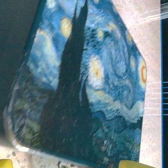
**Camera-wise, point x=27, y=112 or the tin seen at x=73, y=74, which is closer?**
point x=27, y=112

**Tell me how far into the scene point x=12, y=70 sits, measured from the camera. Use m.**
approx. 0.086 meters

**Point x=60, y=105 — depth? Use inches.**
approx. 4.2 inches

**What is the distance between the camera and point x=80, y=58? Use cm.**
approx. 12.5 centimeters

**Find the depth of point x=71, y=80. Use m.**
approx. 0.115 meters

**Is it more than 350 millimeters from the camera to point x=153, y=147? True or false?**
true

